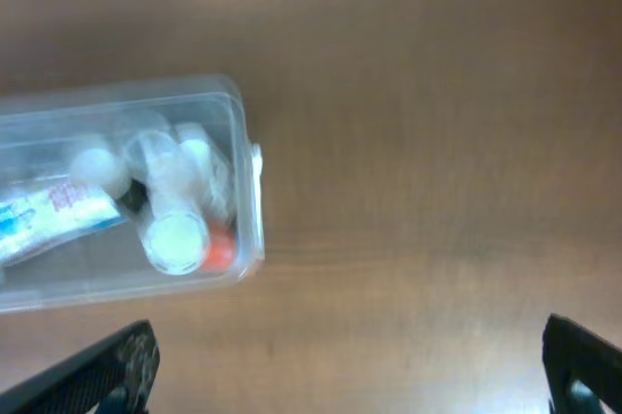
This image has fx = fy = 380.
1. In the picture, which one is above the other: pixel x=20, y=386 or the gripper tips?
the gripper tips
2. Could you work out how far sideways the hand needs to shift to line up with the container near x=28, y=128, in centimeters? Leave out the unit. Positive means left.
22.0
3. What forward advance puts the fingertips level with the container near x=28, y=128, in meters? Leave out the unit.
0.189
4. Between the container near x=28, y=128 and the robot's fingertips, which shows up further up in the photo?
the container near x=28, y=128
